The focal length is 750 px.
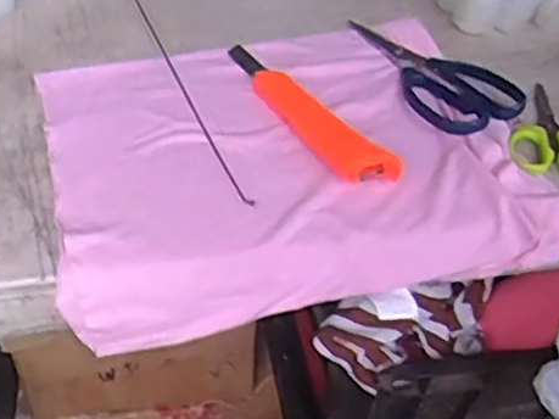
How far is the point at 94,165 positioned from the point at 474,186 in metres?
0.249

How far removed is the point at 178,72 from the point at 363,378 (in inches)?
13.77

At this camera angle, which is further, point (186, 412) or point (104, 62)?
point (186, 412)

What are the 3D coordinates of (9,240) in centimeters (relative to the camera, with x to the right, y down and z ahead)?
(-15.8, 1.8, 43.4)

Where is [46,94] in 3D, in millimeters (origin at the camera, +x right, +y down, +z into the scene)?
(-166, -82, 532)

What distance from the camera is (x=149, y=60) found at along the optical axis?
572mm

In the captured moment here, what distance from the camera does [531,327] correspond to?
0.750 metres

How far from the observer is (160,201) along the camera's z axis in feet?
1.532

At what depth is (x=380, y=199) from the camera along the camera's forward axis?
1.616 feet

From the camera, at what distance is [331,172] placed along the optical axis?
49.5 centimetres

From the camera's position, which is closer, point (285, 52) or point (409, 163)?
point (409, 163)

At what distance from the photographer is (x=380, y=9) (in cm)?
68.8

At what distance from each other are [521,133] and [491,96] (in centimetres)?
3.6

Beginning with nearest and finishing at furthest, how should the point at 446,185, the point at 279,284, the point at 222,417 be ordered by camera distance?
the point at 279,284
the point at 446,185
the point at 222,417

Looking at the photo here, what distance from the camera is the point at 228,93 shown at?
0.552 m

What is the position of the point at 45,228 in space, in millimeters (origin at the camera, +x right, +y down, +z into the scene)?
(-139, 11, 444)

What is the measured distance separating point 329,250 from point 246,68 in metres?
0.185

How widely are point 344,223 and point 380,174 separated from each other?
0.144ft

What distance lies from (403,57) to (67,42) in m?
0.274

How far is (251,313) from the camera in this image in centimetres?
45.5

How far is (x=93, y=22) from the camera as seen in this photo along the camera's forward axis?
621 millimetres

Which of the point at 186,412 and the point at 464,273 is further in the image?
the point at 186,412

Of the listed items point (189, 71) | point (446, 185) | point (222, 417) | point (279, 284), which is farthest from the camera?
point (222, 417)
